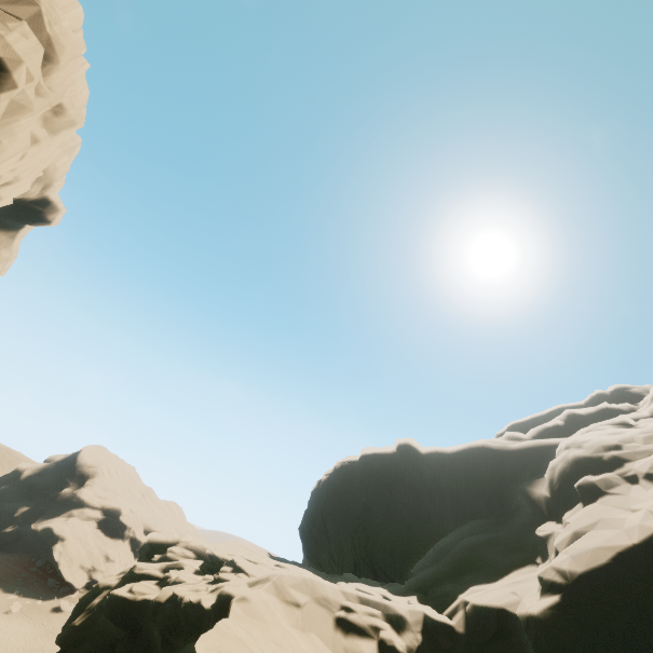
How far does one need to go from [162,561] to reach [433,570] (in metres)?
15.5

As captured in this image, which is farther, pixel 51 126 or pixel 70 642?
pixel 51 126

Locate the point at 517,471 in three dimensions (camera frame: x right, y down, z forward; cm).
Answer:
(1458, 1104, 2611)

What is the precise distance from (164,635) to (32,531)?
67.2 m

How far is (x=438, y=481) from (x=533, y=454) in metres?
8.09

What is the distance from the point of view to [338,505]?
1333 inches

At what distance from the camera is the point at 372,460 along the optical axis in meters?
35.4

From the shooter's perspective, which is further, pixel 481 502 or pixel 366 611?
pixel 481 502

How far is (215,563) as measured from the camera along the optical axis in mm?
17384

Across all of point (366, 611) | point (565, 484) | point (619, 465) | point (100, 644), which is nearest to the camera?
point (366, 611)

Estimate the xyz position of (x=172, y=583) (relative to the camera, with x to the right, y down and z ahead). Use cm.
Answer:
(-707, 1181, 1570)

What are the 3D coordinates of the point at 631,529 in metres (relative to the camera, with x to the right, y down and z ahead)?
(11.74, 7.80, 13.11)

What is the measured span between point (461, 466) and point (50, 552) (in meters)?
65.9

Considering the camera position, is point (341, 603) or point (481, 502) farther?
point (481, 502)

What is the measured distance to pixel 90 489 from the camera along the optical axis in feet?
227

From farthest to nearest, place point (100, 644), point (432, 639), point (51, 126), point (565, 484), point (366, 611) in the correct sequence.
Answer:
point (51, 126), point (565, 484), point (100, 644), point (432, 639), point (366, 611)

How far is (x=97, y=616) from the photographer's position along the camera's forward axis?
17.3m

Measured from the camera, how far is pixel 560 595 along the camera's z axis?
11.9 m

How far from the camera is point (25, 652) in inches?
1491

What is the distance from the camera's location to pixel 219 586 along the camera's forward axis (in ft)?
42.0

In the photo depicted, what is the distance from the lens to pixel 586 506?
54.5ft

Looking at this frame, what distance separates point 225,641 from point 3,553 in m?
76.2

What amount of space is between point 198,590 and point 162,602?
226cm
